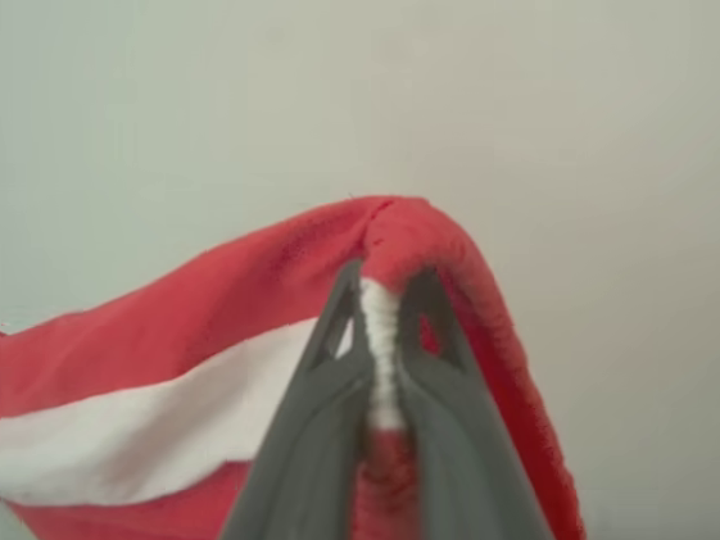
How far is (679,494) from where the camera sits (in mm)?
420

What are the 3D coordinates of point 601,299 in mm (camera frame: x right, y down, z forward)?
(151, 18, 382)

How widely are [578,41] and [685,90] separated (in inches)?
2.37

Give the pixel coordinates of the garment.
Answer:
[131, 393]

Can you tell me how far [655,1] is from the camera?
0.29 metres

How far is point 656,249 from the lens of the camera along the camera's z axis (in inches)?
13.63

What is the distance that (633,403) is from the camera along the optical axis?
0.41 metres

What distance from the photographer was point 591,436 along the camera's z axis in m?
0.44

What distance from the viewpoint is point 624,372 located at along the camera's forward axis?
39.7cm

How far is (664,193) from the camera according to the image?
329 mm

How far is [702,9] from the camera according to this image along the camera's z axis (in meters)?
0.28

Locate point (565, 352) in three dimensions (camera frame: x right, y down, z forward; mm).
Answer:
(139, 55, 418)

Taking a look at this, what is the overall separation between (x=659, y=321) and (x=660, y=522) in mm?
177
